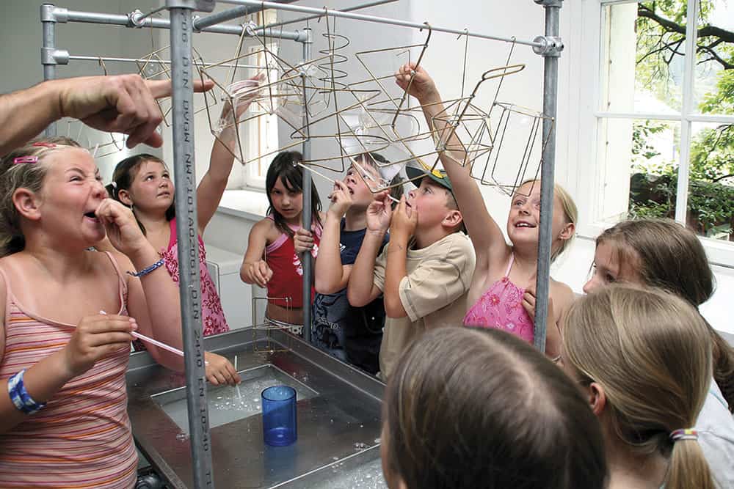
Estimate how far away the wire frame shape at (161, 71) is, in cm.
171.0
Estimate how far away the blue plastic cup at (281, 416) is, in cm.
118.5
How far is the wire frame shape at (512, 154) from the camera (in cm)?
229.1
